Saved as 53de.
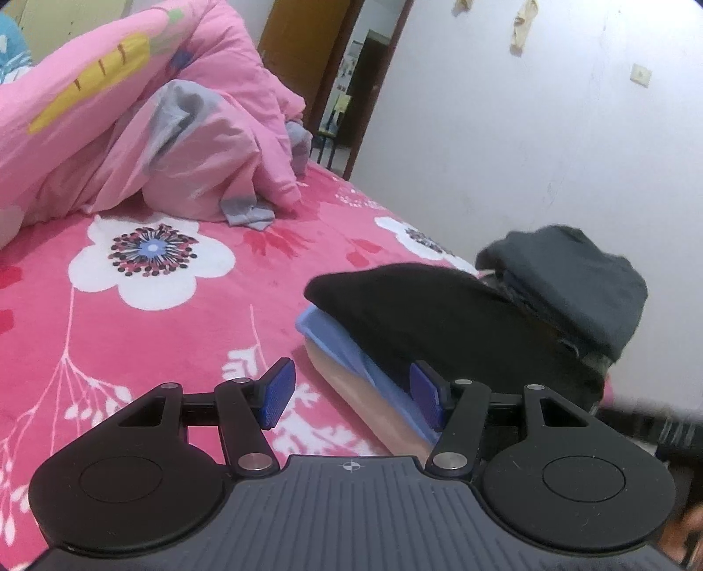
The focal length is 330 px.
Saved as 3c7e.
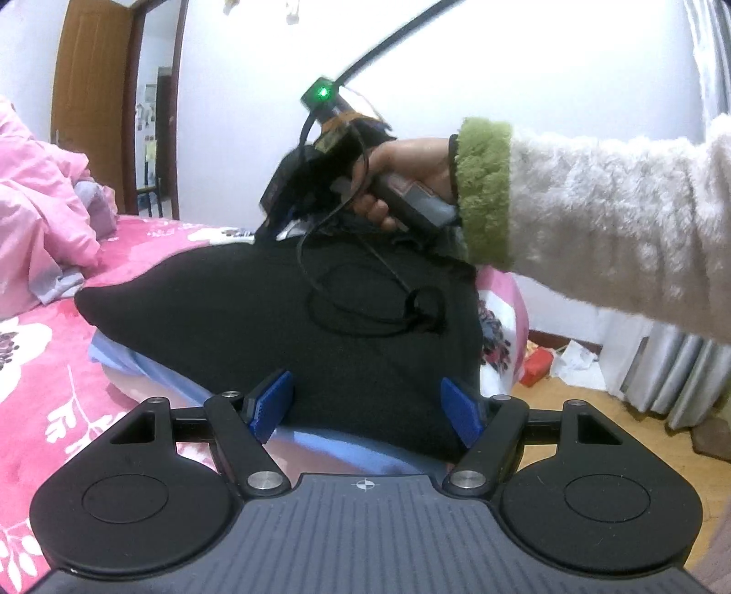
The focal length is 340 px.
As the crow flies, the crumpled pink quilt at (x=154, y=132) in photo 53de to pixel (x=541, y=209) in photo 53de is 131.5 cm.
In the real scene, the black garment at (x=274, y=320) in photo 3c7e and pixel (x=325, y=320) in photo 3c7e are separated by 3.0 cm, point to point.
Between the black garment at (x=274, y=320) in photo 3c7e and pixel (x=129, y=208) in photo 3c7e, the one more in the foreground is the black garment at (x=274, y=320) in photo 3c7e.
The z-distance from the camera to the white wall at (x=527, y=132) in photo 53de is 113.9 cm.
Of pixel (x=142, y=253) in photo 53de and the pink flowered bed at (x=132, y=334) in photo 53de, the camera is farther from pixel (x=142, y=253) in photo 53de.
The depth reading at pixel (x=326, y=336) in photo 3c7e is 18.2 cm.
